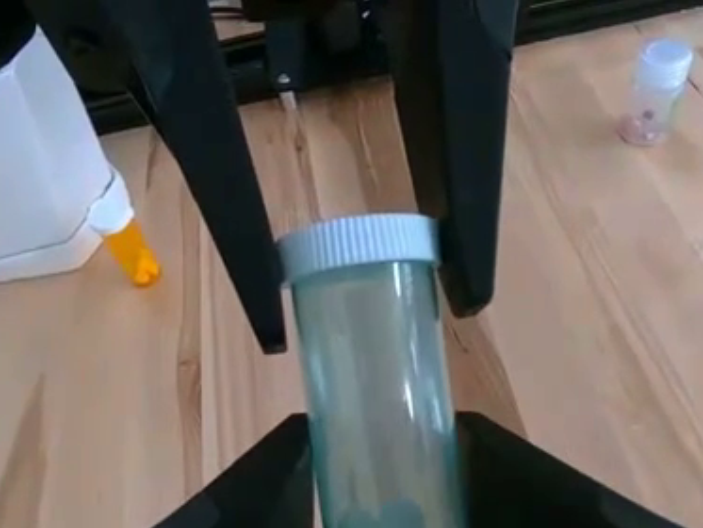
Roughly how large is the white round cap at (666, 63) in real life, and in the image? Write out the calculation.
Physical size ≈ 3.0 cm
Opposite edges: (638, 60), (688, 67)
Apparent size = √((688 - 638)² + (67 - 60)²) = 50 px
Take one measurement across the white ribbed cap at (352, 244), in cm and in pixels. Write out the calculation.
Physical size ≈ 2.6 cm
Opposite edges: (282, 256), (435, 232)
Apparent size = √((435 - 282)² + (256 - 232)²) = 155 px
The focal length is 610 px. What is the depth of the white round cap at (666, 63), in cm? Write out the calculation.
Depth = focal length · physical size / apparent size = 610 · 3.0 / 50 = 36.6 cm
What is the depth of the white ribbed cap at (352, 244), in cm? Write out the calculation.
Depth = focal length · physical size / apparent size = 610 · 2.6 / 155 = 10.2 cm
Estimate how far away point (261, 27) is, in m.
0.541
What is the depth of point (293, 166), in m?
0.459
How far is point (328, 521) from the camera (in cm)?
9.7
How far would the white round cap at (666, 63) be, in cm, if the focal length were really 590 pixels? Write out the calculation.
Depth = focal length · physical size / apparent size = 590 · 3.0 / 50 = 35.4 cm
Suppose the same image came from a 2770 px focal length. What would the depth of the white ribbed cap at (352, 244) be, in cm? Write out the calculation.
Depth = focal length · physical size / apparent size = 2770 · 2.6 / 155 = 46.5 cm
